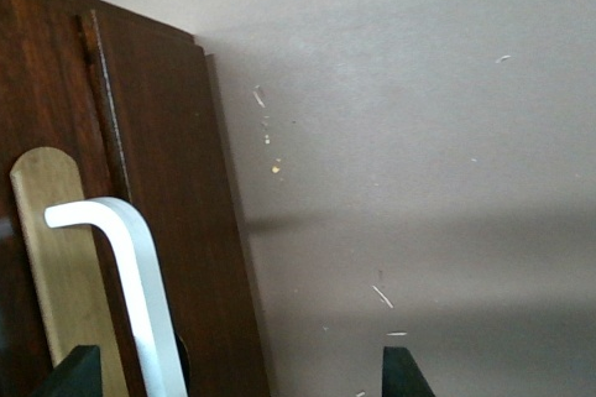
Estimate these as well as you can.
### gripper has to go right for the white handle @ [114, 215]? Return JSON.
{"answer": false}

